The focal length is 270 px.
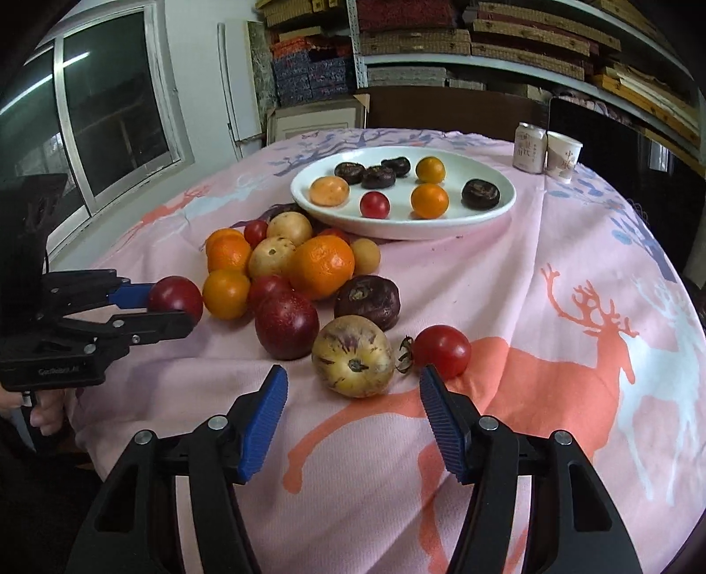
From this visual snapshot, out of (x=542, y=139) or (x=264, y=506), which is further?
(x=542, y=139)

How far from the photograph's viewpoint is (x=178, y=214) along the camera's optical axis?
363 millimetres

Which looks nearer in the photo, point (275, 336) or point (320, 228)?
point (275, 336)

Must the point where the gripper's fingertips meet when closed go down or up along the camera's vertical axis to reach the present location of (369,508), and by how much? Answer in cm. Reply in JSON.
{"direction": "down", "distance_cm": 5.1}

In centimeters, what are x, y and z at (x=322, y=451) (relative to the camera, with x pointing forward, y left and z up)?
(11.4, 1.5, -7.0)

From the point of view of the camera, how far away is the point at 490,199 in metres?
0.25

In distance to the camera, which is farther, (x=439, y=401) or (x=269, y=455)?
(x=269, y=455)

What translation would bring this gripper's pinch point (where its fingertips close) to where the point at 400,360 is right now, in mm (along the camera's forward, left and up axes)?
(18, -24, 4)

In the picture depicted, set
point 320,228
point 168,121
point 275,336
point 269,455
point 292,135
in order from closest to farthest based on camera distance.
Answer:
point 269,455 → point 275,336 → point 320,228 → point 168,121 → point 292,135

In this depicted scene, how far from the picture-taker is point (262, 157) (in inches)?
20.98

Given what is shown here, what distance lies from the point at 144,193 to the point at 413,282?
1.36m

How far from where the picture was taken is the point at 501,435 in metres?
0.07

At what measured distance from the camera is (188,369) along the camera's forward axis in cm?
14.8

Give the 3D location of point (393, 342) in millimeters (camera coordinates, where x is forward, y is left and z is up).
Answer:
(156, -23, -24)

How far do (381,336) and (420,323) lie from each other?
46 millimetres

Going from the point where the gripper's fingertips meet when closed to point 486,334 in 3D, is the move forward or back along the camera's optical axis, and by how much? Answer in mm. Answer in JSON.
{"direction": "forward", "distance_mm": 21}

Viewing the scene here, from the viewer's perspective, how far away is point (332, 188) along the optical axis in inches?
10.65

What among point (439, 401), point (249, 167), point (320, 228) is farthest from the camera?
point (249, 167)

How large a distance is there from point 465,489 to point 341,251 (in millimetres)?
154

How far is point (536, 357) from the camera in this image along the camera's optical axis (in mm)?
135

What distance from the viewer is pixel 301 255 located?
0.567ft

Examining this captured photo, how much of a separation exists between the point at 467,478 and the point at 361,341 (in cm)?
7.6

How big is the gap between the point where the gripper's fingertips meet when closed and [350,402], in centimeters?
1.5

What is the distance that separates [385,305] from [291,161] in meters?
0.46

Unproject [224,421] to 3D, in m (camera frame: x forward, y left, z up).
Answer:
(0.073, 0.041, -0.038)

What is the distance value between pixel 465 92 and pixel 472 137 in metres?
0.62

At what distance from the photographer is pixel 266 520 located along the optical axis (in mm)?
86
